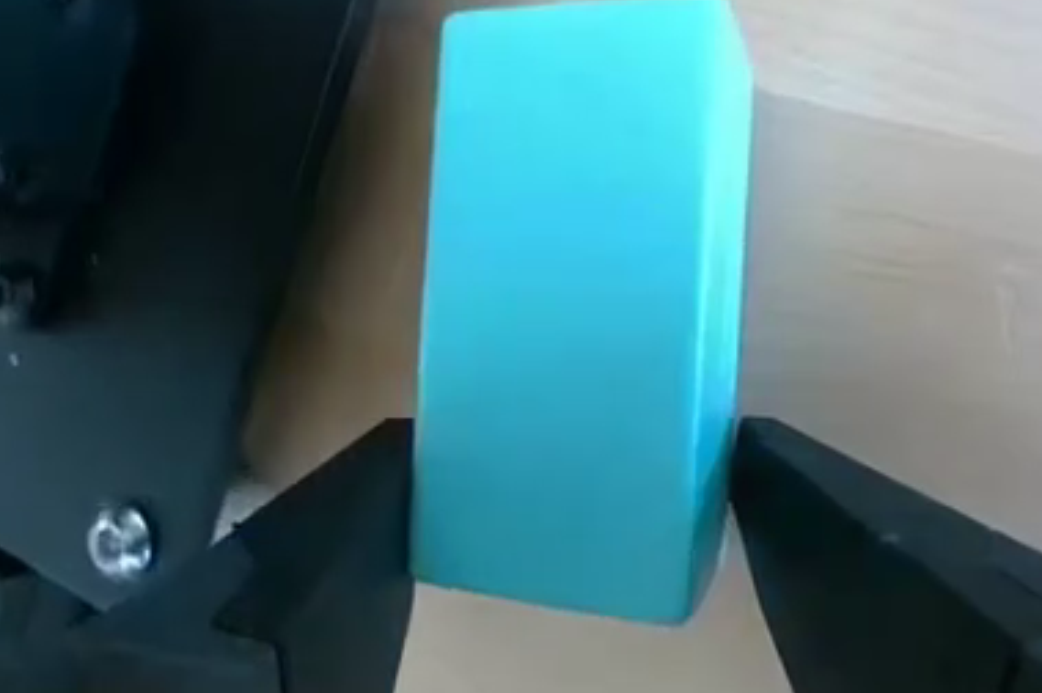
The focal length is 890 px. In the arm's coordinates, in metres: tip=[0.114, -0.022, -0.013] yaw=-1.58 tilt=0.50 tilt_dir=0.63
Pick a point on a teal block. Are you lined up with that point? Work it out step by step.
Teal block: pixel (586, 298)
Where the gripper would land: (562, 460)
Offset right in the picture: about 0.007 m
Offset up in the picture: about 0.018 m
Picture right, in the arm's axes = (cos(yaw), sin(yaw)) = (cos(-1.58), sin(-1.58)) = (-0.009, -1.000)
Picture up, in the arm's axes = (-sin(yaw), cos(yaw)) = (1.000, -0.009)
Move = offset right * picture right + offset up * picture up = 0.007 * (-0.009, -1.000) + 0.018 * (1.000, -0.009) = (0.018, -0.007) m
Goal = tip + move = (0.114, -0.022) + (0.018, -0.007) = (0.132, -0.029) m
Distance to move = sqrt(0.018^2 + (-0.007)^2) = 0.019 m
Lined up (within 0.02 m)? 0.019 < 0.02, so yes
